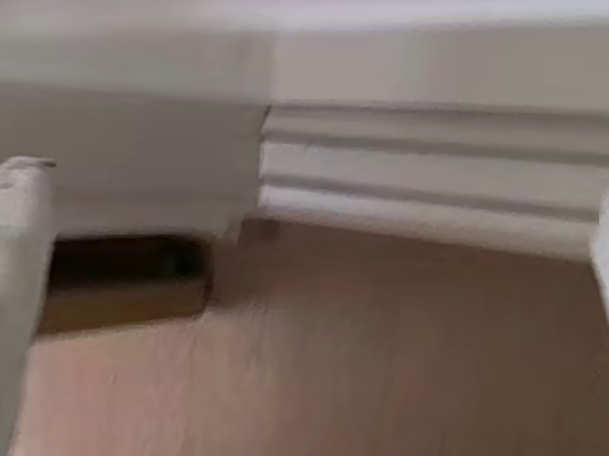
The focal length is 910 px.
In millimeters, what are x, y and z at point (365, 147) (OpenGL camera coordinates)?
(50, 66, -760)

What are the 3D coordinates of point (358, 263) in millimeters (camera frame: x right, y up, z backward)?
(49, -34, -850)

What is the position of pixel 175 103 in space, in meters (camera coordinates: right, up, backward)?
(-0.106, 0.102, -0.744)

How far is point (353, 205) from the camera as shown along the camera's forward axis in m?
0.772

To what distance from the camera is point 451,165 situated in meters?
0.716

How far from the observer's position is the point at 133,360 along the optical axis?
1.049 m

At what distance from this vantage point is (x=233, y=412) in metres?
0.956

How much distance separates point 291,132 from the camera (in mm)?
805

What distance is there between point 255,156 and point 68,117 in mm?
197

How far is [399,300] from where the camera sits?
0.827 metres

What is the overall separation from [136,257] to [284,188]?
8.44 inches

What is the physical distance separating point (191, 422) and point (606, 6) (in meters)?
0.613

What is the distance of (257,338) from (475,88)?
0.366 m

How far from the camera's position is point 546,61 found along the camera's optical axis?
0.664m

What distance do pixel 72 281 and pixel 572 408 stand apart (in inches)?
18.96

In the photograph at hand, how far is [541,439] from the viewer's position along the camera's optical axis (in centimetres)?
75.2

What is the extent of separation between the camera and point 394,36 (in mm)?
736

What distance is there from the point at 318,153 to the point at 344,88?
0.198 ft
